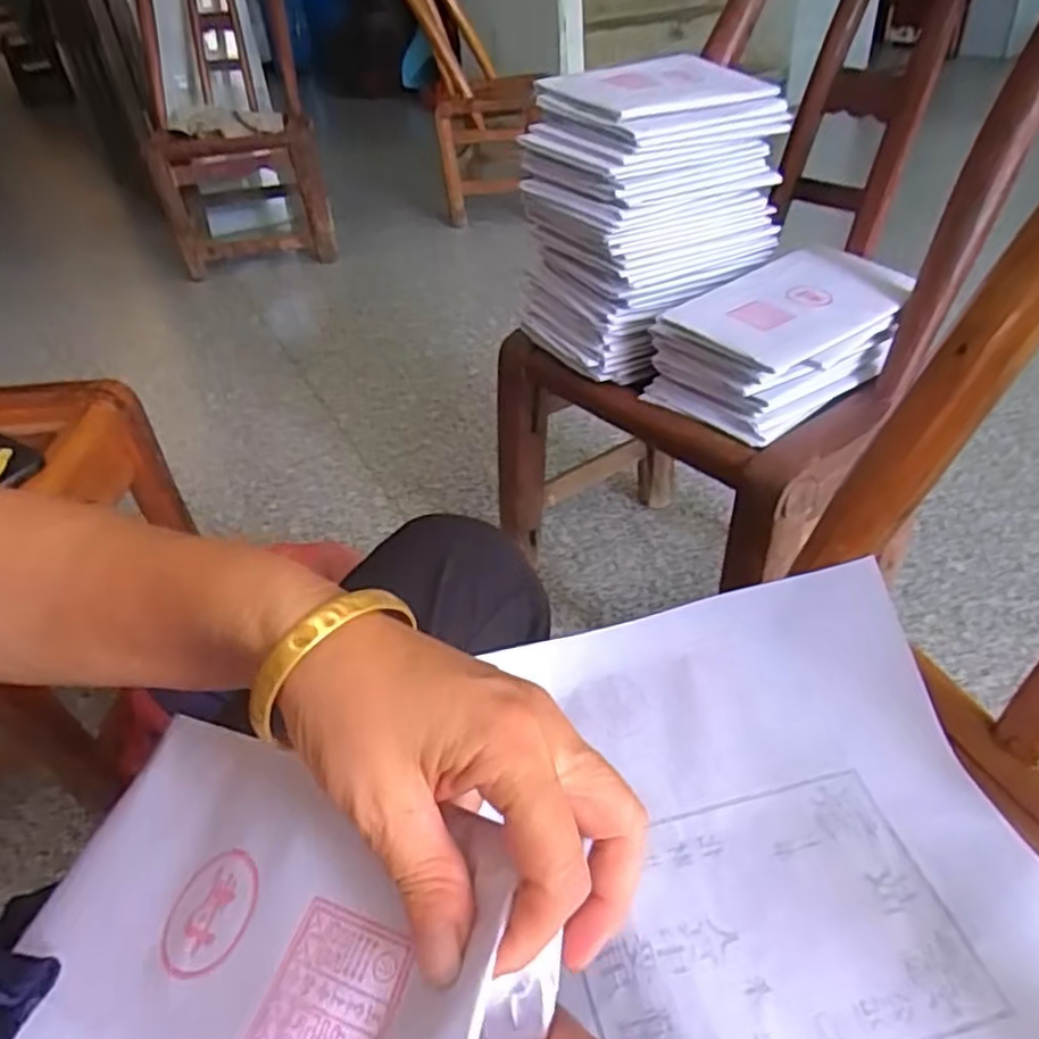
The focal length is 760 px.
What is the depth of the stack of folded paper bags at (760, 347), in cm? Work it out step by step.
Edge pixels: (651, 404), (912, 278)
True size ≈ 26.5 cm
Apparent size = √((912 - 651)² + (404 - 278)²) = 290 px
Depth = focal length × true size / apparent size = 760 × 26.5 / 290 = 69.4 cm
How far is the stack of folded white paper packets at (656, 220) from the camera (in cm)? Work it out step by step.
Edge pixels: (643, 61), (643, 383)
True size ≈ 31.0 cm
Apparent size = 383 - 61 = 322 px
Depth = focal length × true size / apparent size = 760 × 31.0 / 322 = 73.2 cm
